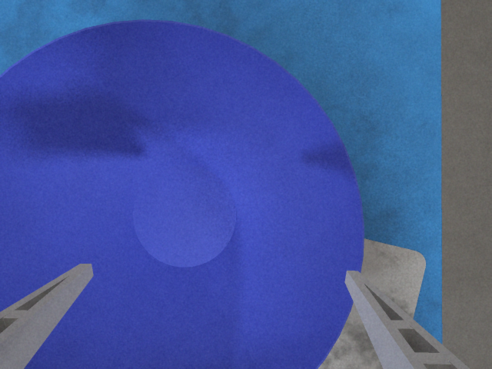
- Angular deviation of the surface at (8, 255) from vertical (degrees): 32
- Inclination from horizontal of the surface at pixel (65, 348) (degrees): 58
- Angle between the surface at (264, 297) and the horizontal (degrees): 47
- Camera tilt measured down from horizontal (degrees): 89
